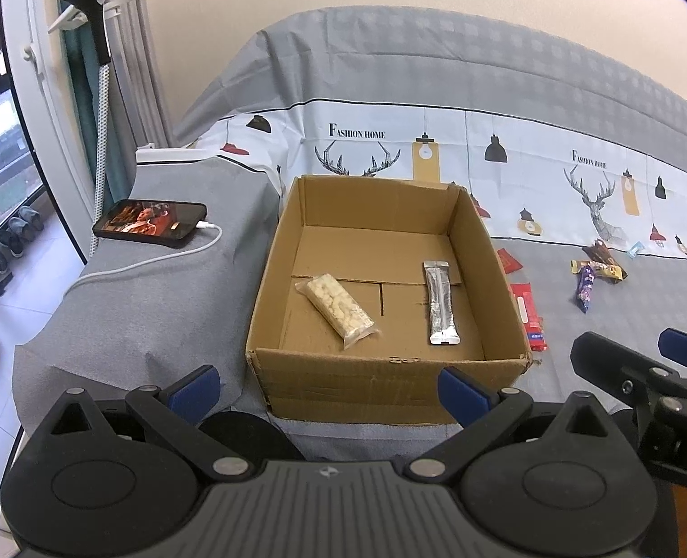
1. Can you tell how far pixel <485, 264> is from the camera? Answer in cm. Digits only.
43
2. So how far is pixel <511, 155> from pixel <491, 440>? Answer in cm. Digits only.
78
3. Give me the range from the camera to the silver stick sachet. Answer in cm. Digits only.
46
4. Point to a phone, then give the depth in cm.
<150, 217>, 38 centimeters
